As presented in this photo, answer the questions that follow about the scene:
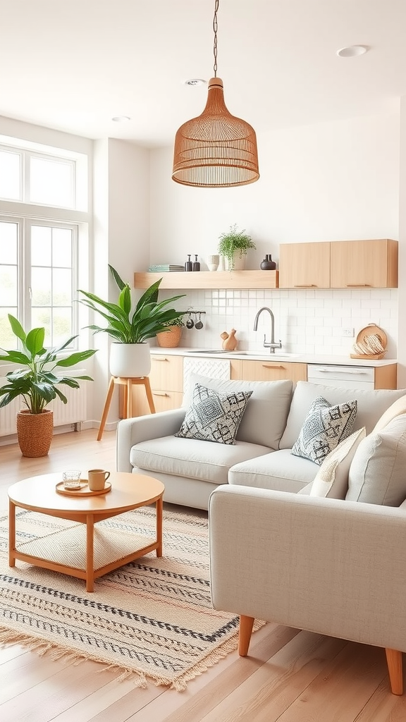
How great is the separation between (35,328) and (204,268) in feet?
7.08

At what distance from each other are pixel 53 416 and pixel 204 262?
7.44ft

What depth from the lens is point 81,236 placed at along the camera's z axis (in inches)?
284

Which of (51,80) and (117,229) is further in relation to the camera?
(117,229)

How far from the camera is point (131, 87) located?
5.33 meters

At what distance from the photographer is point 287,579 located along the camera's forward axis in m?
2.41

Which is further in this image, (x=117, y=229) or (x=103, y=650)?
(x=117, y=229)

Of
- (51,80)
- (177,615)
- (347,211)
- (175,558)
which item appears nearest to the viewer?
(177,615)

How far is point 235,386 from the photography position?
463 cm

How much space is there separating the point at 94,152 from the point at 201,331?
7.22ft

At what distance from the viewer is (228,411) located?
4.36 meters

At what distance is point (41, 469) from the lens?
548cm

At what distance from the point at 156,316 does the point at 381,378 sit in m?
2.16

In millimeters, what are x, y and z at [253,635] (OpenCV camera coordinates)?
(204, 1113, 2768)

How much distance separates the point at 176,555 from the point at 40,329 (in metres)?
2.93

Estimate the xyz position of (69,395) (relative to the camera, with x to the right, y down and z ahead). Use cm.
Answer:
(-137, 35, 700)

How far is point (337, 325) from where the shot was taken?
643 centimetres

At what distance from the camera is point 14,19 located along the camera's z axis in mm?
4082

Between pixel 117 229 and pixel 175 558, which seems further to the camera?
pixel 117 229

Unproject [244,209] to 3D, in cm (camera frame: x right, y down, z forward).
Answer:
(42, -154, 698)

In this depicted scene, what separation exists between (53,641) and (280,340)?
14.8ft

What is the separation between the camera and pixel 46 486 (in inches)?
139

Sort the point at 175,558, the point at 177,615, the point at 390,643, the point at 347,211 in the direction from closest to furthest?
the point at 390,643, the point at 177,615, the point at 175,558, the point at 347,211
